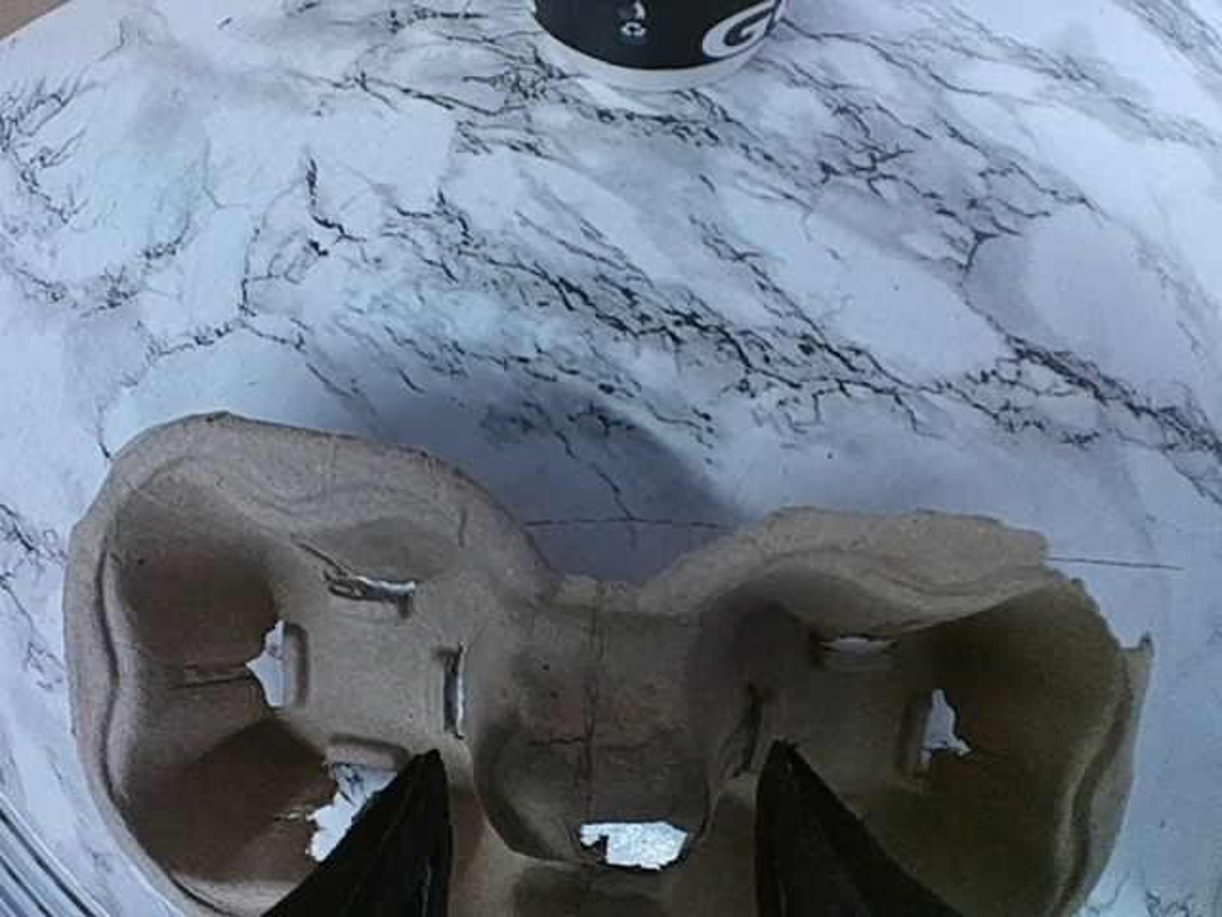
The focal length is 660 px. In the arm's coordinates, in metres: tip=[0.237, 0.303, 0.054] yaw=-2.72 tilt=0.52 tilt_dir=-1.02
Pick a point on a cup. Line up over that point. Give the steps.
Cup: pixel (631, 42)
Where the gripper would land: (602, 786)
Gap right in the picture ~ 0.007 m
Gap up in the picture ~ 0.139 m
Picture right, in the arm's axes = (cos(yaw), sin(yaw)) = (cos(-2.72), sin(-2.72)) = (-0.912, -0.409)
Picture up, in the arm's axes = (-sin(yaw), cos(yaw)) = (0.409, -0.912)
Move = gap right * picture right + gap up * picture up = 0.007 * (-0.912, -0.409) + 0.139 * (0.409, -0.912) = (0.050, -0.130) m
Goal = tip + move = (0.237, 0.303) + (0.050, -0.130) = (0.287, 0.173) m
Length of the move = sqrt(0.050**2 + (-0.130)**2) = 0.139 m
Lined up to begin with (within 0.02 m)? 0.139 >= 0.02, so no
